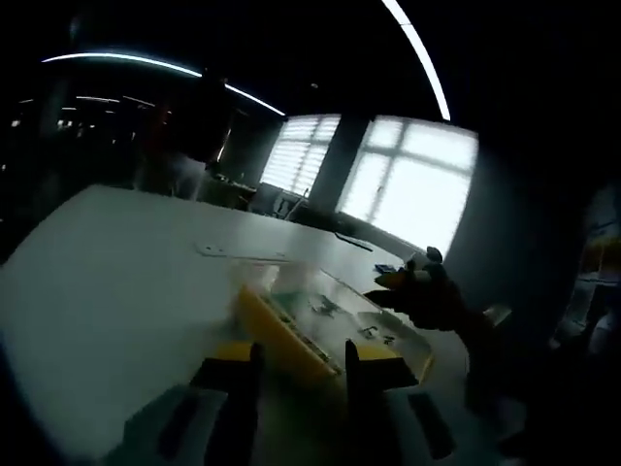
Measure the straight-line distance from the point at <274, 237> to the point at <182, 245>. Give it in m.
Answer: 0.432 metres
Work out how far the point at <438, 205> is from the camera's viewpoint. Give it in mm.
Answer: 1997 millimetres
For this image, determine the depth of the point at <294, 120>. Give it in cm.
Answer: 393.9 centimetres
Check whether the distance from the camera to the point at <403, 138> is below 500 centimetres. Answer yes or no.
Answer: yes
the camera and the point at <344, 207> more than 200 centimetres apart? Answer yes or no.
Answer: yes
